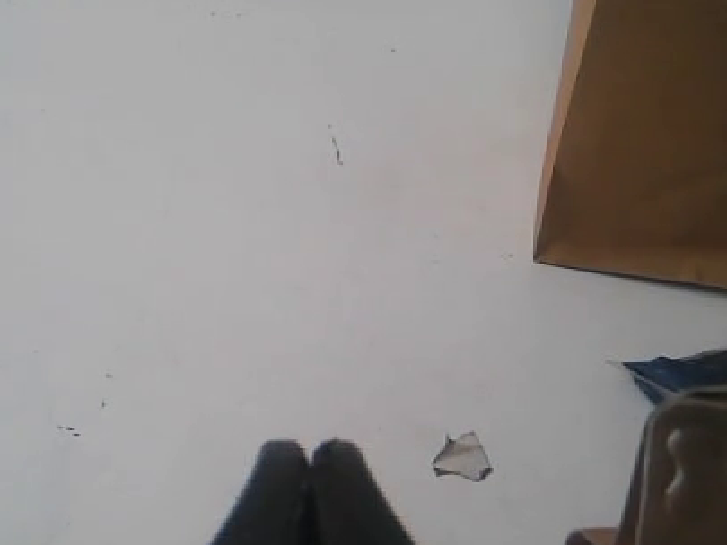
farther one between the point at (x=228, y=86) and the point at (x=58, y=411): The point at (x=228, y=86).
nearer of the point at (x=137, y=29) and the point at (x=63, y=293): The point at (x=63, y=293).
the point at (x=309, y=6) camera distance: 64.8 centimetres.
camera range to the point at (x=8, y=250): 39.3 centimetres.
